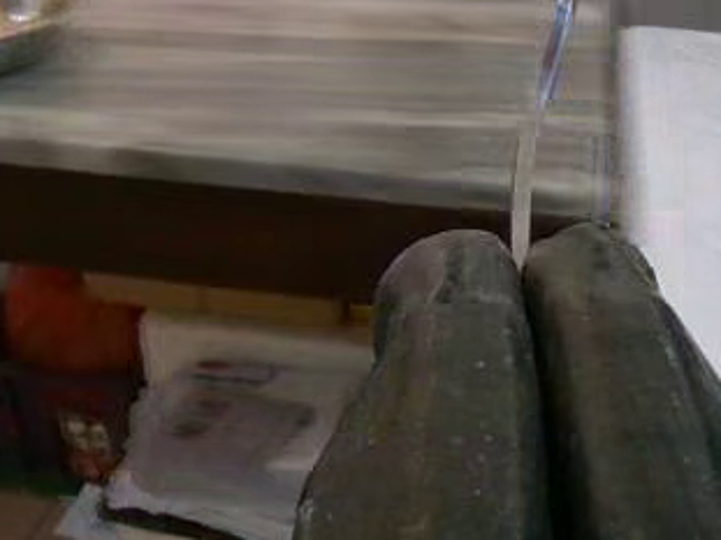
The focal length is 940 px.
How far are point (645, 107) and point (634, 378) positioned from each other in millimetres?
501

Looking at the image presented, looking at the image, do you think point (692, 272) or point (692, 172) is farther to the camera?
point (692, 172)

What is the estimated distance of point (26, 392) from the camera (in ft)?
3.953

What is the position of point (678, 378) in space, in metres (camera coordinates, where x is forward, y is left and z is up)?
(0.067, -0.023, -0.008)

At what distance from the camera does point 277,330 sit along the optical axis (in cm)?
107.2

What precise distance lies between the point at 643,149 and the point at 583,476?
1.432ft

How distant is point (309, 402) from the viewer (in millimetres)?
991

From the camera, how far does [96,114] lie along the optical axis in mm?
501

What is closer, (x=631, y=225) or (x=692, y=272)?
(x=692, y=272)

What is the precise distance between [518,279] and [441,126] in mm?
414

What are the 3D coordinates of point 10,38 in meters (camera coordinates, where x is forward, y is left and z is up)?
(0.522, 0.187, 0.125)

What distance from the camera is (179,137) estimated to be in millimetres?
474

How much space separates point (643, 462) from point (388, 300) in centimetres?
3.1

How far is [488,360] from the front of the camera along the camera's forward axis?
0.068 m

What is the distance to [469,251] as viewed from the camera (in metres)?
0.088

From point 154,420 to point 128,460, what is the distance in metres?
0.056

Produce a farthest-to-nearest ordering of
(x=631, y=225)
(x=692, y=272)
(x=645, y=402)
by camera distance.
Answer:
(x=631, y=225)
(x=692, y=272)
(x=645, y=402)

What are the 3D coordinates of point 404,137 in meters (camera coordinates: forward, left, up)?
(0.479, -0.023, 0.068)

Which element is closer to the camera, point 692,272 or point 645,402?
point 645,402

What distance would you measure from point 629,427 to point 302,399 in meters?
0.944

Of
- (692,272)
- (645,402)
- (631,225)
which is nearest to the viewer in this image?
(645,402)

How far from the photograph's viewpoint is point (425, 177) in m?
0.442

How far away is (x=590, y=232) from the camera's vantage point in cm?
9.3
